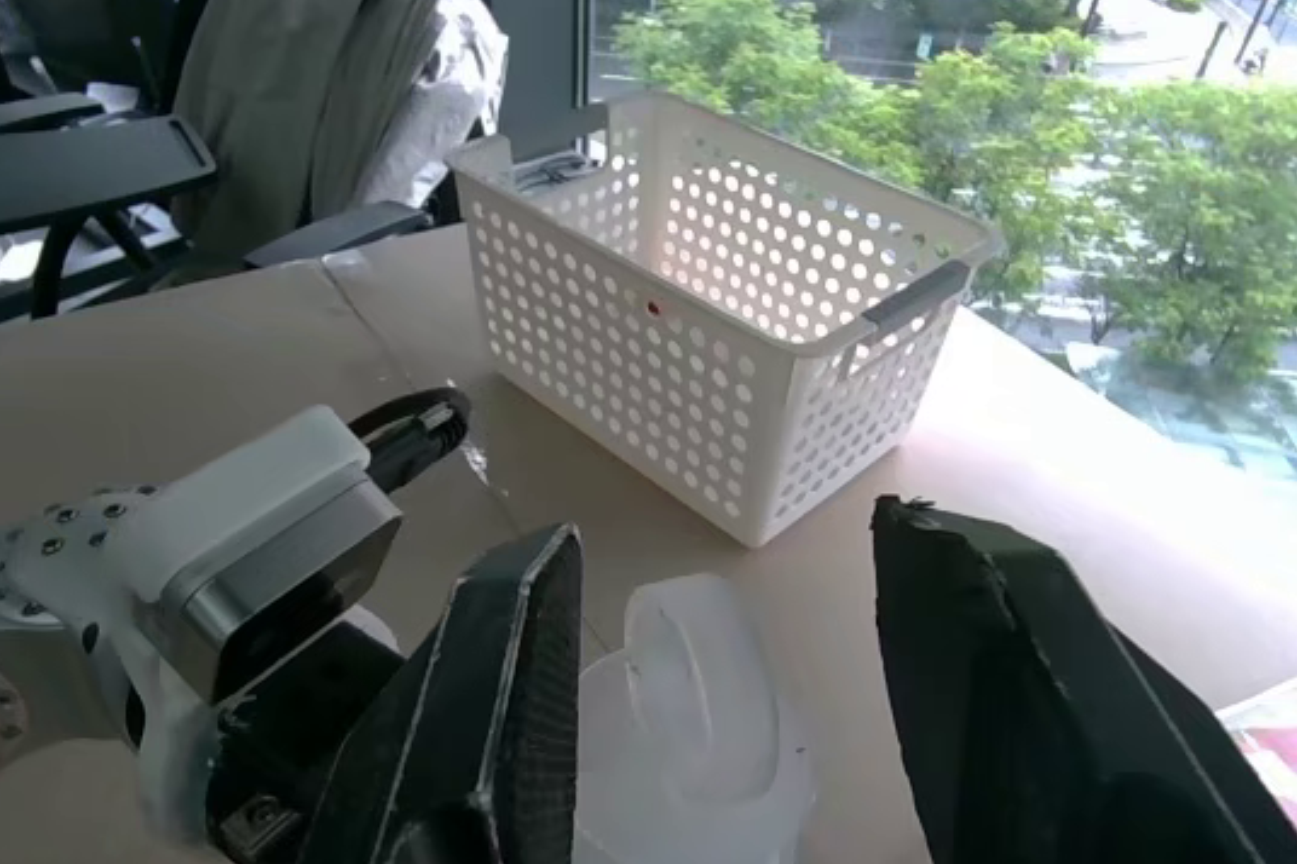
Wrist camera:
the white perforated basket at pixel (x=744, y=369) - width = 27 centimetres.
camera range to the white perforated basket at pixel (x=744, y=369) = 42 centimetres.
